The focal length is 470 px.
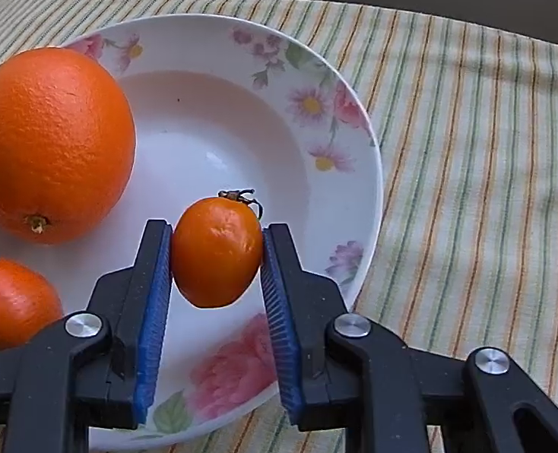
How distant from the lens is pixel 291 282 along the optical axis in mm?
101

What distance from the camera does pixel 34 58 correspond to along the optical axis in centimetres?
13.6

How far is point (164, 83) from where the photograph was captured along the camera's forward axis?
0.635 ft

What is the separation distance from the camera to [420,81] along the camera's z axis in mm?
201

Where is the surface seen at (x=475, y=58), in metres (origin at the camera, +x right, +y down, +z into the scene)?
(0.099, -0.076, 0.204)

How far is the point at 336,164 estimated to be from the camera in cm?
15.3

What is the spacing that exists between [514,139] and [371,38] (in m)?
0.09

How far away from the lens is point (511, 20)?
15.62 inches

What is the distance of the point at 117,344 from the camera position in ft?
0.26

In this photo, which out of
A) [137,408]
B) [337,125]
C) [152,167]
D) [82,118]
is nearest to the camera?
[137,408]

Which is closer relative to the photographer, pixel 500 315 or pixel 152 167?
pixel 500 315

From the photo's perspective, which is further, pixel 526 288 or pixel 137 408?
pixel 526 288

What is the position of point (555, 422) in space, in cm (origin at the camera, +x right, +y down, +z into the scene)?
(4.6, 3.5, 6.3)

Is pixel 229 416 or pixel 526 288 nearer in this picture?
pixel 229 416

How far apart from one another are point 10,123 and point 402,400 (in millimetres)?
128

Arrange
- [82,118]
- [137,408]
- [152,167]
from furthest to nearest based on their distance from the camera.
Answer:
[152,167] → [82,118] → [137,408]

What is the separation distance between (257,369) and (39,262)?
0.10 meters

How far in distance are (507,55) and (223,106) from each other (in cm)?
14.3

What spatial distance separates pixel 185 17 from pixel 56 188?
104 millimetres

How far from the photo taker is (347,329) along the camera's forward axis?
0.09 metres

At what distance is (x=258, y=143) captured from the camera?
0.18 metres

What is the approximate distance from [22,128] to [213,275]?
0.07 meters

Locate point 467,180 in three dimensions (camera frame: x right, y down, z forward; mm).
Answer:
(75, -15, 175)
